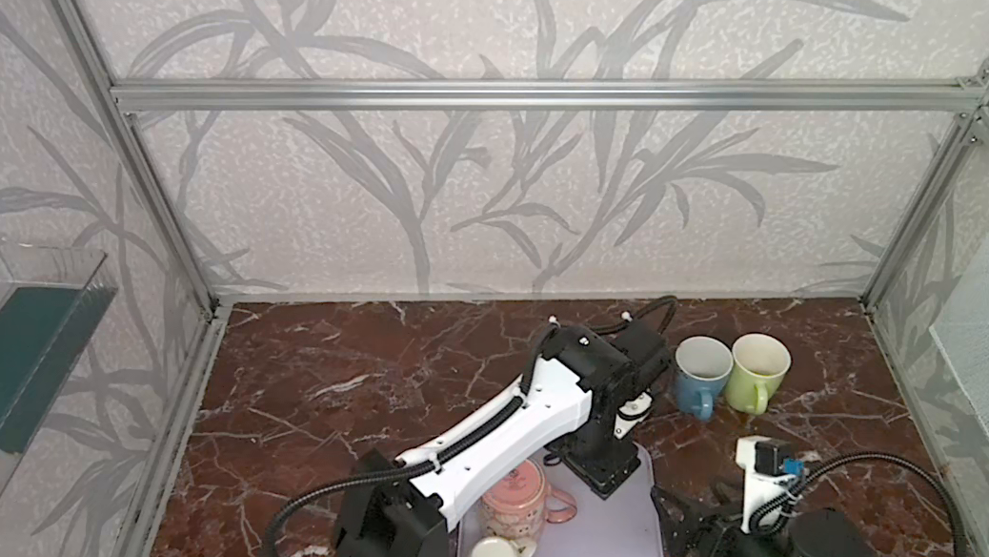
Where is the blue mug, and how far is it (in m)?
(704, 361), 1.027 m
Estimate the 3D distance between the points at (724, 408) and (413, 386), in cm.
49.2
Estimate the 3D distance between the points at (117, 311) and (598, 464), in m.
0.739
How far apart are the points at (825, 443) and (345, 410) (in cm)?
73.3
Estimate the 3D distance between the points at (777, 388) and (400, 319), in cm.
62.5
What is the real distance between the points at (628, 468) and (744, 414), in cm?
36.1
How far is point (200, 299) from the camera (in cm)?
123.8
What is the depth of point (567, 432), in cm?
65.1
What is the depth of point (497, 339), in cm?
119.0
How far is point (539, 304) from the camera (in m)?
1.248
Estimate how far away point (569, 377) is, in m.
0.631
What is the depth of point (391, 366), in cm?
115.3
